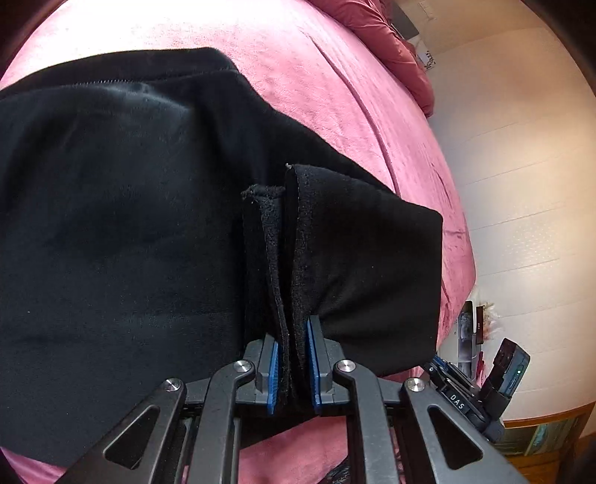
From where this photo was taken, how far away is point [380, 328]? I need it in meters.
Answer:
0.167 m.
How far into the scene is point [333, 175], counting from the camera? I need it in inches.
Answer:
5.3 in.
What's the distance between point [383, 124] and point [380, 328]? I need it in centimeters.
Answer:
41.5 cm.
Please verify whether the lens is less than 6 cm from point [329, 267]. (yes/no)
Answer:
No.
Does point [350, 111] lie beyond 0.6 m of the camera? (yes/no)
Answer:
No.
